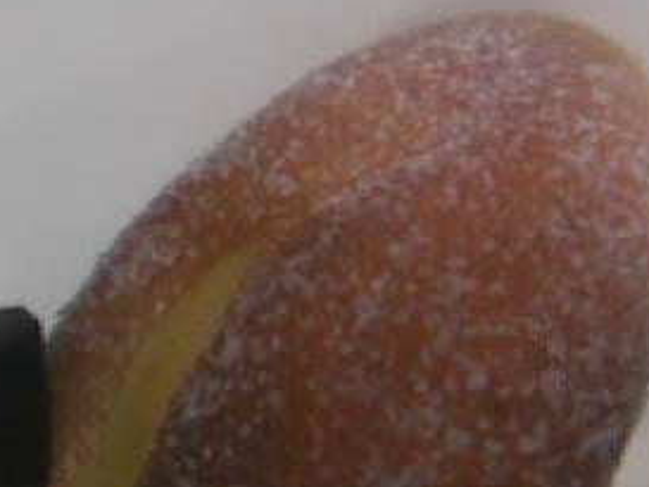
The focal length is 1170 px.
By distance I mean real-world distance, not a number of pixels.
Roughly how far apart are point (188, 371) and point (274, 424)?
0.40 inches

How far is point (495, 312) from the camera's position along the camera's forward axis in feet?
0.38

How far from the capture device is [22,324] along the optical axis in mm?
116

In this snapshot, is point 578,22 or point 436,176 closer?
point 436,176

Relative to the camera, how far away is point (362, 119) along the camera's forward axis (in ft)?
0.41

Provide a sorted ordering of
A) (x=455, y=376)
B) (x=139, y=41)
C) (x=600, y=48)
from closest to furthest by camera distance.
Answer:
(x=455, y=376) → (x=600, y=48) → (x=139, y=41)

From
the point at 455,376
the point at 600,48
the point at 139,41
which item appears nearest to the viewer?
the point at 455,376

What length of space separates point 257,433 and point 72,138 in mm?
80

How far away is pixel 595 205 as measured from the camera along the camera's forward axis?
0.12 m

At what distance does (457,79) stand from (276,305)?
0.04 m

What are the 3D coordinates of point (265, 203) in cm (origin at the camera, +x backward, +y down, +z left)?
(-12.1, -0.4, 0.6)

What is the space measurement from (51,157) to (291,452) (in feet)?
0.28

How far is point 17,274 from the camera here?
0.18 meters

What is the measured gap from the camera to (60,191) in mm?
181

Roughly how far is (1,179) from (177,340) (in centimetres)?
7.6

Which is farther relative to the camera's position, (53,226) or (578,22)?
(53,226)

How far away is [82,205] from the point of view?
0.18m

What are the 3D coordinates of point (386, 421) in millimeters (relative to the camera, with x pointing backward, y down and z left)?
(-112, 16, -6)

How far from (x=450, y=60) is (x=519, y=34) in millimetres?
13

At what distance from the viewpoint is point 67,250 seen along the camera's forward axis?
0.599 ft

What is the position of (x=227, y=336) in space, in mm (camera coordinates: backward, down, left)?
(-116, 9, 9)

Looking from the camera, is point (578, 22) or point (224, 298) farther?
point (578, 22)

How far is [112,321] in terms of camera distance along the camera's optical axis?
123 mm
